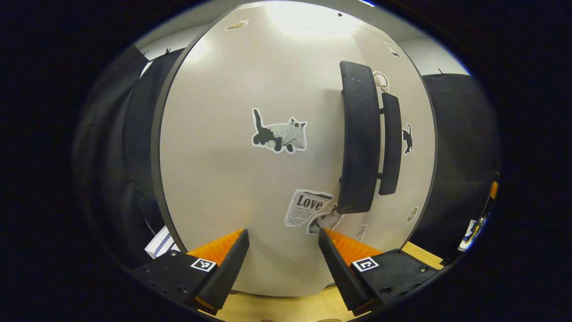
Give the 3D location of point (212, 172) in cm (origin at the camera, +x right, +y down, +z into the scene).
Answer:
(-8.2, 1.2, 14.6)

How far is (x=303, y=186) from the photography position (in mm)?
154

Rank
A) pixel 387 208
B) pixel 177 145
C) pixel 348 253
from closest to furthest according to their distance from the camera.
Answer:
1. pixel 348 253
2. pixel 177 145
3. pixel 387 208

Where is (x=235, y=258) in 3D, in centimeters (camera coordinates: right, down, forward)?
(-4.3, 9.4, 9.2)

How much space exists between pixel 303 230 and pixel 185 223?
0.164 meters

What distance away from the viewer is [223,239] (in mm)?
112

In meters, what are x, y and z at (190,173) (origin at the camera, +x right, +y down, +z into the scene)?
(-0.114, 0.014, 0.144)

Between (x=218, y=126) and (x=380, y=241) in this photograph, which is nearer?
(x=218, y=126)

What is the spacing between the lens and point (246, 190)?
0.494 feet

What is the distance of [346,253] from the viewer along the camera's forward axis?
0.086m

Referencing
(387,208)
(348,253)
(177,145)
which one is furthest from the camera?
(387,208)

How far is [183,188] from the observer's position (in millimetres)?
145

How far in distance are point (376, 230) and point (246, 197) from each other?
0.210 metres

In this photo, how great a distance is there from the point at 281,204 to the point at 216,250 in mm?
90

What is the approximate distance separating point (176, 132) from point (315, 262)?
0.287 metres

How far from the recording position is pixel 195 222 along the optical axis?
0.494ft

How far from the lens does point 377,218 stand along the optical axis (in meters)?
0.170

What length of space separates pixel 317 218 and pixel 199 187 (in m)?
0.148

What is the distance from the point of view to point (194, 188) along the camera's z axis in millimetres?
146

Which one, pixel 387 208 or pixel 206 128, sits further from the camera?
pixel 387 208

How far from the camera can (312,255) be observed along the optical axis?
166 mm

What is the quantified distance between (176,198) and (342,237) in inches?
8.14
